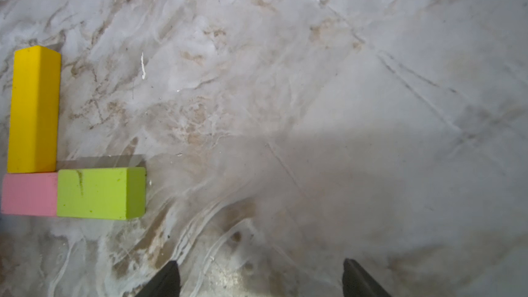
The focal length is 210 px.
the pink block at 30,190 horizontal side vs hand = left
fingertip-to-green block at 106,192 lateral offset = 9.8 centimeters to the left
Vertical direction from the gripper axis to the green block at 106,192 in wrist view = up
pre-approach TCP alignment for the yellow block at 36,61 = 17.1 centimeters to the left, 7.7 centimeters up
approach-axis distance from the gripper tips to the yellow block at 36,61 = 10.3 centimeters
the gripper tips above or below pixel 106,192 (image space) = below
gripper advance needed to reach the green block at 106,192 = 4.1 centimeters
